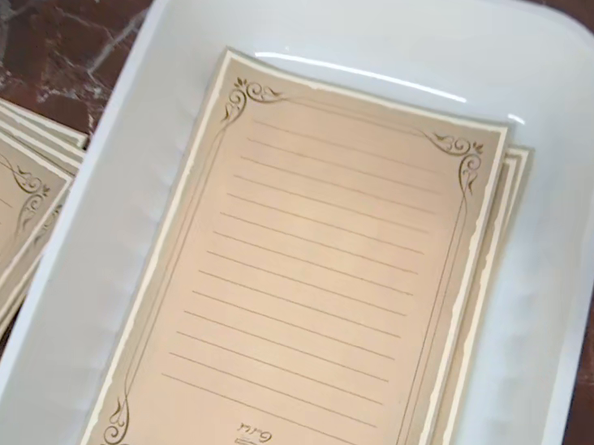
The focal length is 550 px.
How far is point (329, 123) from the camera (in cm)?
34.5
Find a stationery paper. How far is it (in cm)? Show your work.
Location: (268, 408)
Edges: (142, 280), (446, 369)
Size in the image = √((446 − 142)² + (369 − 280)²) = 317 px
Actual size ≈ 18.3 cm
Distance = focal length × actual size / size in the image = 550 × 18.3 / 317 = 31.8 cm
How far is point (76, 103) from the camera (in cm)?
37.0
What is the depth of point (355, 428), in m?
0.30
